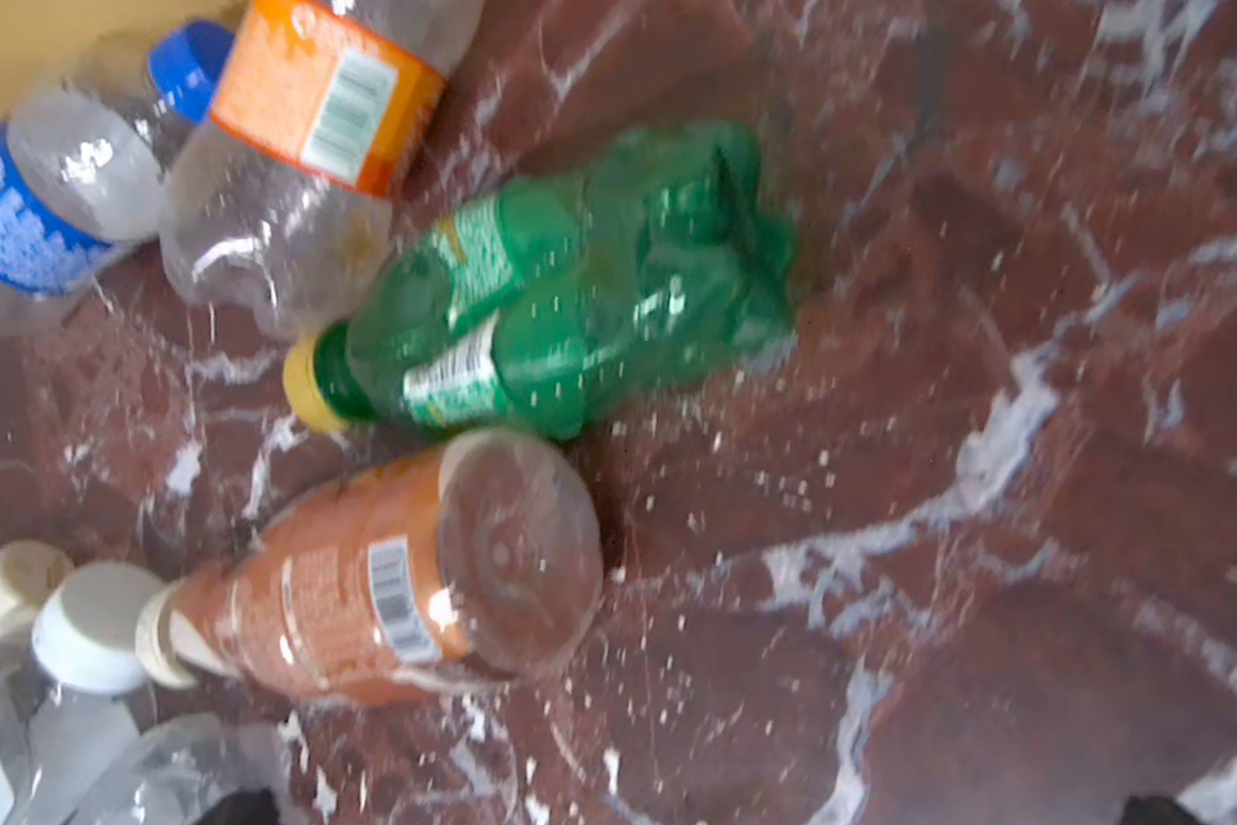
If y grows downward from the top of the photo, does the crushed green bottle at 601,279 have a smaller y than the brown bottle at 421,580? yes
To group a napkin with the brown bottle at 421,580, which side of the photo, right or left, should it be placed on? left
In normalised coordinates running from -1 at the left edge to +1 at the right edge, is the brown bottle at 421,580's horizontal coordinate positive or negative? negative
